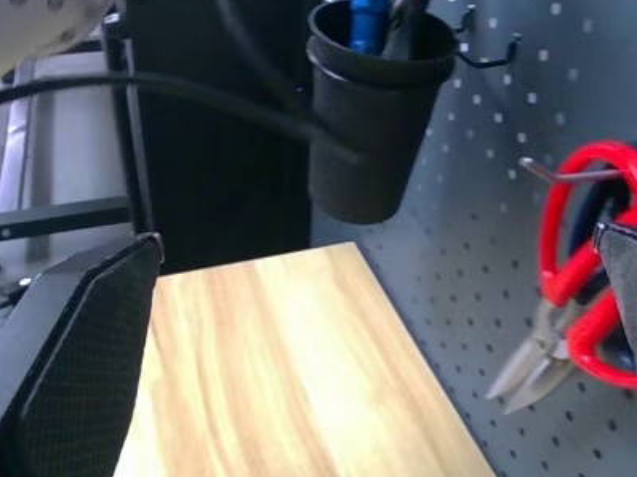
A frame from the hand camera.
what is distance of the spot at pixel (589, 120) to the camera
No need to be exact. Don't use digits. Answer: twenty-nine centimetres
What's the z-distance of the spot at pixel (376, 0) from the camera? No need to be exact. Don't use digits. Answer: thirty-one centimetres
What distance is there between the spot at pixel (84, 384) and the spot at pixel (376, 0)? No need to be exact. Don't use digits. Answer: twenty-eight centimetres
